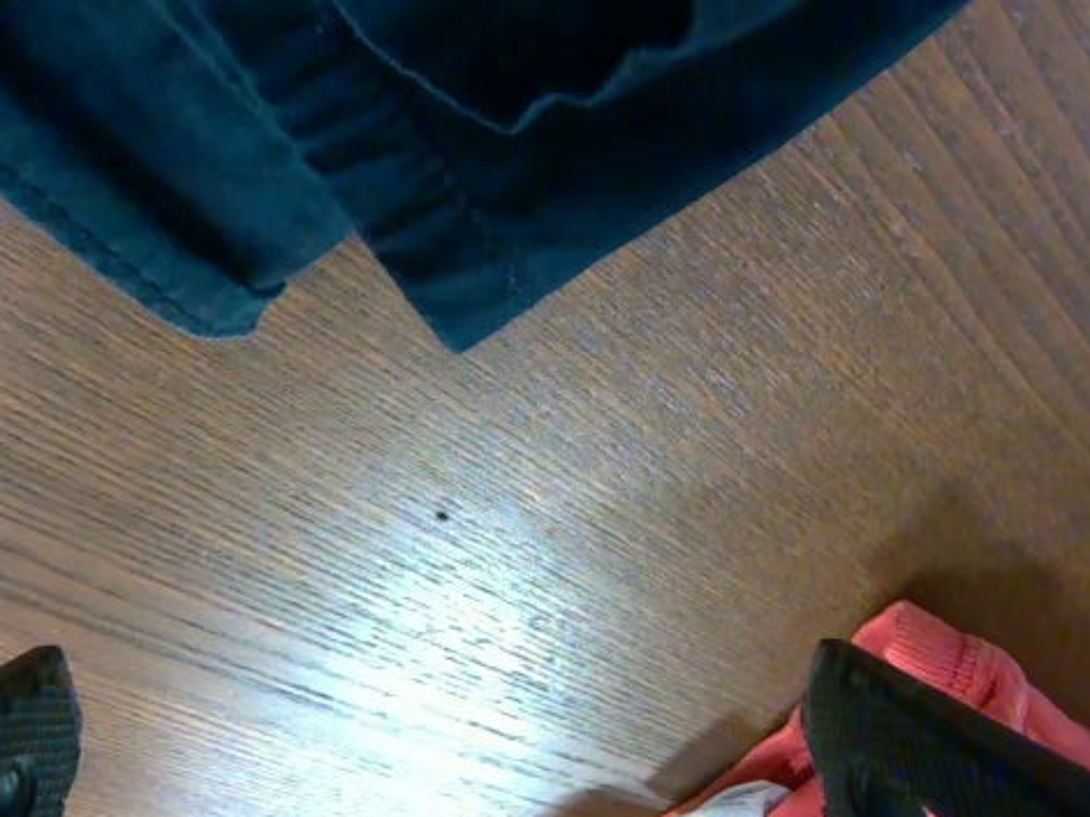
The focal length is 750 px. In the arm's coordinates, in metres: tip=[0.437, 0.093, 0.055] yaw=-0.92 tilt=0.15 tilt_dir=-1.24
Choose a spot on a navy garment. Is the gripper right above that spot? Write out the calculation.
Navy garment: at (209, 130)
Spot straight below the gripper: (396, 433)
Gap right in the picture ~ -0.023 m
Gap up in the picture ~ 0.062 m
Picture right, in the arm's axes = (cos(yaw), sin(yaw)) = (cos(-0.92), sin(-0.92)) = (0.606, -0.796)
Picture up, in the arm's axes = (-sin(yaw), cos(yaw)) = (0.796, 0.606)
Move = gap right * picture right + gap up * picture up = -0.023 * (0.606, -0.796) + 0.062 * (0.796, 0.606) = (0.035, 0.056) m
New position = tip + move = (0.437, 0.093) + (0.035, 0.056) = (0.472, 0.149) m
Distance to move = sqrt(0.035**2 + 0.056**2) = 0.066 m
Lined up (within 0.02 m)? 0.066 >= 0.02, so no
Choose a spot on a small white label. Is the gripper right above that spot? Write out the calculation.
Small white label: at (755, 795)
Spot straight below the gripper: (396, 433)
Gap right in the picture ~ 0.102 m
Gap up in the picture ~ -0.127 m
Picture right, in the arm's axes = (cos(yaw), sin(yaw)) = (cos(-0.92), sin(-0.92)) = (0.606, -0.796)
Picture up, in the arm's axes = (-sin(yaw), cos(yaw)) = (0.796, 0.606)
Move = gap right * picture right + gap up * picture up = 0.102 * (0.606, -0.796) + (-0.127) * (0.796, 0.606) = (-0.039, -0.158) m
New position = tip + move = (0.437, 0.093) + (-0.039, -0.158) = (0.398, -0.065) m
Distance to move = sqrt((-0.039)**2 + (-0.158)**2) = 0.163 m
Lined up (within 0.02 m)? 0.163 >= 0.02, so no
